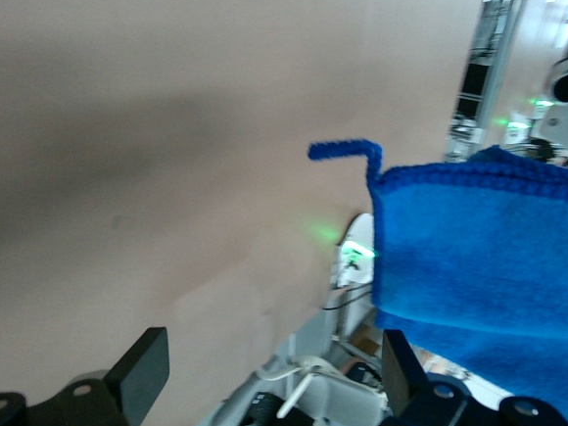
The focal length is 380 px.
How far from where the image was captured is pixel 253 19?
21.41 inches

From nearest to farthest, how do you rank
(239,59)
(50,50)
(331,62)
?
(50,50) < (239,59) < (331,62)

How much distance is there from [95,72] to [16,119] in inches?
3.58

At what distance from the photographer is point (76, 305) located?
48.5 cm

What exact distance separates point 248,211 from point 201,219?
0.338ft

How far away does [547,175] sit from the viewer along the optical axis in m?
0.14

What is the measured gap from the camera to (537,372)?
0.16 m

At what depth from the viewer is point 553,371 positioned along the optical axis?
16.1 centimetres

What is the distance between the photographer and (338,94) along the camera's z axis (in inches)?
30.35

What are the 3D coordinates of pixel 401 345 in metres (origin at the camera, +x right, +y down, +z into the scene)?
(0.042, 0.048, 0.135)

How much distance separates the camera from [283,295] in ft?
2.86

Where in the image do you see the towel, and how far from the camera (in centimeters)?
[492,256], 15.8 centimeters

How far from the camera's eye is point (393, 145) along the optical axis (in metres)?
1.06

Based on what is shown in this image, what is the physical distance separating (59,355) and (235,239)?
11.97 inches

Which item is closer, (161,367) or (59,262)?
(161,367)

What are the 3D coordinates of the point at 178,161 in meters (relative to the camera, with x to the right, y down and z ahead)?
(-0.145, -0.072, 0.531)

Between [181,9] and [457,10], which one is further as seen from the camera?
[457,10]

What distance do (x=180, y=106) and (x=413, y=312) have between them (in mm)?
427
